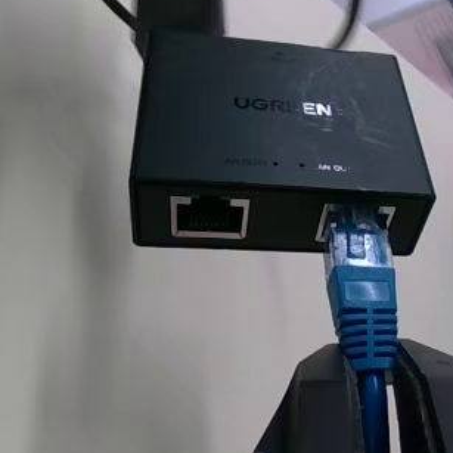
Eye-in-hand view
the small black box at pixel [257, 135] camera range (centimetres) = 12.4
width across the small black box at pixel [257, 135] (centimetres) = 6.2
